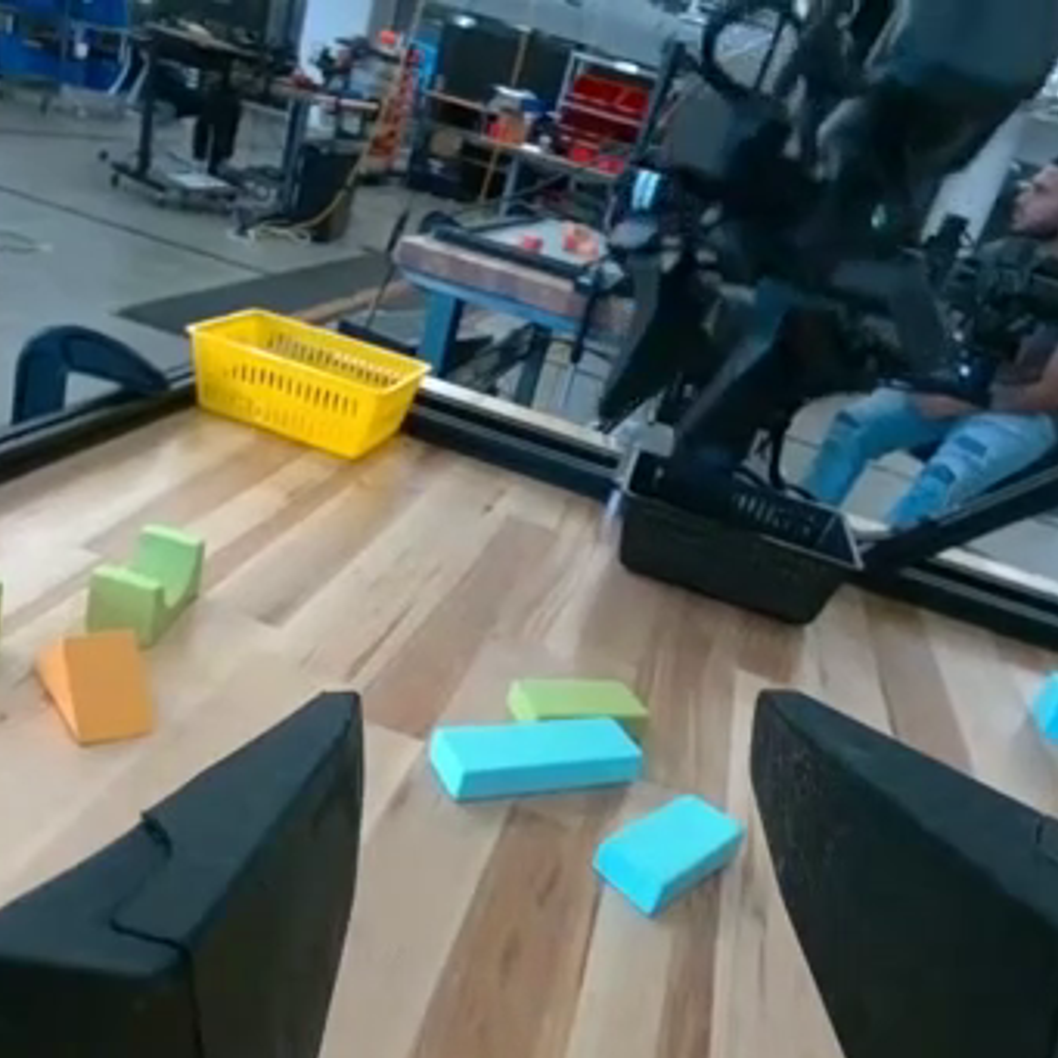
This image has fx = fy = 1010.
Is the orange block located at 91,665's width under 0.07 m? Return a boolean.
true
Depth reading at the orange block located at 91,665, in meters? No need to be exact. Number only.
0.38
